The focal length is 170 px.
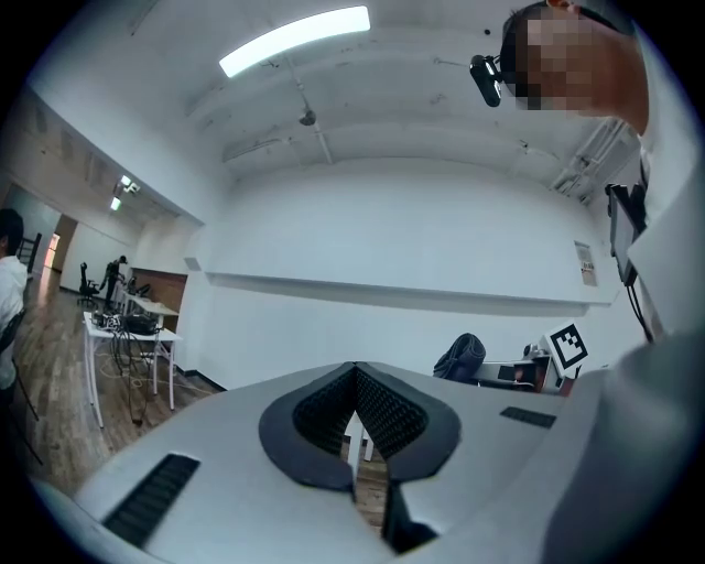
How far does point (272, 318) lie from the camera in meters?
1.637

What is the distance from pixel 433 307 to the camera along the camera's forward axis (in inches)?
54.51

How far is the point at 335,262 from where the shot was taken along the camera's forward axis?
1.496m

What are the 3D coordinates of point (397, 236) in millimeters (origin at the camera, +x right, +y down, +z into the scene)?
(397, -407, 1456)

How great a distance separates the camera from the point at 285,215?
177.6 centimetres

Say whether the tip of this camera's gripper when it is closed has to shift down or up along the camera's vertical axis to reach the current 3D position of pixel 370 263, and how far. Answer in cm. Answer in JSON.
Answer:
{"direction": "up", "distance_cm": 20.2}

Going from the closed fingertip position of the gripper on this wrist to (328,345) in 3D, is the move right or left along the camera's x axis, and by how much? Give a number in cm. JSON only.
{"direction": "left", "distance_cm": 23.5}

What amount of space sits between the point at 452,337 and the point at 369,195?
159.7cm

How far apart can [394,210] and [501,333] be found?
1.546 m

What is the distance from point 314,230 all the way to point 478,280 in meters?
1.603

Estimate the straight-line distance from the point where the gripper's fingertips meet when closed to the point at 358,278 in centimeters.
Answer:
130.9

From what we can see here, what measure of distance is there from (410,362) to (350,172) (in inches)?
83.75

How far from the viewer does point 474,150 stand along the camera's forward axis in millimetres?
1374

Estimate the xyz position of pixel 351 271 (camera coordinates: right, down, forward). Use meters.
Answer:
(-0.013, -0.082, 1.444)

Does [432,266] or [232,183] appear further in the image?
[232,183]

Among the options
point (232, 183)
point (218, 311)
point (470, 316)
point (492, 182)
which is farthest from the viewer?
point (232, 183)

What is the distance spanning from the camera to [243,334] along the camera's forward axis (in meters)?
1.655

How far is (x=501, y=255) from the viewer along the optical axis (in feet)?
4.027

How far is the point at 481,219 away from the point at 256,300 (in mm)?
2548

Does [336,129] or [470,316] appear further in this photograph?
[336,129]

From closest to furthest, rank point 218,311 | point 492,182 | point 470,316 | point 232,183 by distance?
1. point 470,316
2. point 492,182
3. point 218,311
4. point 232,183

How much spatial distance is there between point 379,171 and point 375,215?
654 mm

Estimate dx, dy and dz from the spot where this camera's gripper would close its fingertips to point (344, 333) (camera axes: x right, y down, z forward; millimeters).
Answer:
(-92, 423, 1358)

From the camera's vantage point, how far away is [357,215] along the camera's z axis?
1.592 meters

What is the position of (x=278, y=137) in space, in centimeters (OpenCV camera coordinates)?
(-96.9, -185.5, 163.3)

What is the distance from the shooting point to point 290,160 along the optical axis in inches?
75.82

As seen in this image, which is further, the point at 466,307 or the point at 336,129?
the point at 336,129
